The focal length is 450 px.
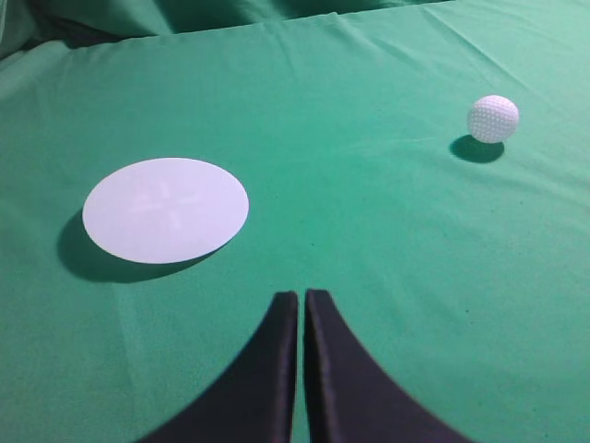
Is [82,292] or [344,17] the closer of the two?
[82,292]

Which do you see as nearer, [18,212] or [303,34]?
[18,212]

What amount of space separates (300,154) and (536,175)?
0.182 metres

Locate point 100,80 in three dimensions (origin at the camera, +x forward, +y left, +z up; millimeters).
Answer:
(496, 213, 137)

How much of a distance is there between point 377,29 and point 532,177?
0.302 metres

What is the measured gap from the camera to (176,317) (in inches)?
10.02

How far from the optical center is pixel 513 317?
0.813 ft

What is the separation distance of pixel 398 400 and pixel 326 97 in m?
0.406

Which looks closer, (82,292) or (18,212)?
(82,292)

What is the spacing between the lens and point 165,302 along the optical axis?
26.3cm

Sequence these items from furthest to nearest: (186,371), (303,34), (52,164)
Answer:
(303,34) → (52,164) → (186,371)

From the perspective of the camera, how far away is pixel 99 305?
26.3 cm

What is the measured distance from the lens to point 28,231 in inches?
12.39

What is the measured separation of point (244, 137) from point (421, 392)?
0.261 m

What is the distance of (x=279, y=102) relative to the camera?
0.449 m

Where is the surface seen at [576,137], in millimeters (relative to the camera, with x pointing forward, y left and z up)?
(376, -230, 57)

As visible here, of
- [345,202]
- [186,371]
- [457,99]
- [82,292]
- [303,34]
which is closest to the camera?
[186,371]

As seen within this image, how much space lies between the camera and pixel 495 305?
0.835ft

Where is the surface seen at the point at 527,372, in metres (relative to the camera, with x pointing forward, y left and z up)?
(0.224, -0.113, -0.081)

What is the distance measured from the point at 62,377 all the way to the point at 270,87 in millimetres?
335

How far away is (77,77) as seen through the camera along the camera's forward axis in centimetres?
50.3

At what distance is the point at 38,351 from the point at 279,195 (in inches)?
7.03

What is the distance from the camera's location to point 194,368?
0.230m
